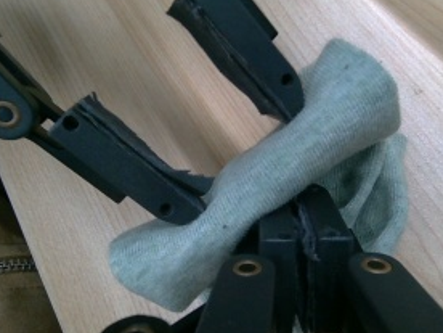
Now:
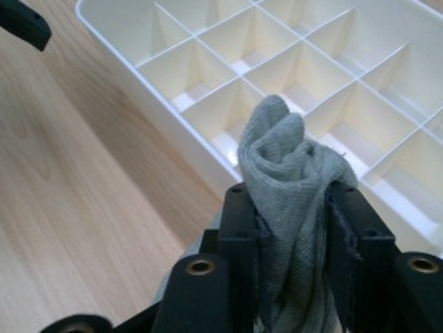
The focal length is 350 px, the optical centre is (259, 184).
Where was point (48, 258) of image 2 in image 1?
[187, 60]
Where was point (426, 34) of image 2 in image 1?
out of view
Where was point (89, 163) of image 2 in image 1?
out of view
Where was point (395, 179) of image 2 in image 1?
out of view
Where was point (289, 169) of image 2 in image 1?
moved
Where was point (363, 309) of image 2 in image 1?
on the gripper
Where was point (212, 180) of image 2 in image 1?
out of view
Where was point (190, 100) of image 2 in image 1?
out of view
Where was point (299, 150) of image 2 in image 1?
moved
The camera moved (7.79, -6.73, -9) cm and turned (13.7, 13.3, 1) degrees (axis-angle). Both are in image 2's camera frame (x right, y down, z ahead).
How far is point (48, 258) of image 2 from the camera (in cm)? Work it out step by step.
In image 1: (187, 60)
Lens distortion: small
Corrected for the turn = (187, 60) rotated by (-13.7, -13.3, -1) degrees = (101, 145)
Disparity in y = 145 - 258 = -113 px
Pixels from centre = 145 - 184 = -39 px
Depth = (focal length × move down - pixels from centre × move ahead) / disparity = (350 × (-6.73) - (-39) × (-9)) / (-113) = (-2355.5 - 351) / (-113) = -2706.5 / (-113) = 24.0 cm
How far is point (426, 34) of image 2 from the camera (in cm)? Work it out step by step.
In image 1: out of view, so can't triangulate
Depth ≈ 26.1 cm
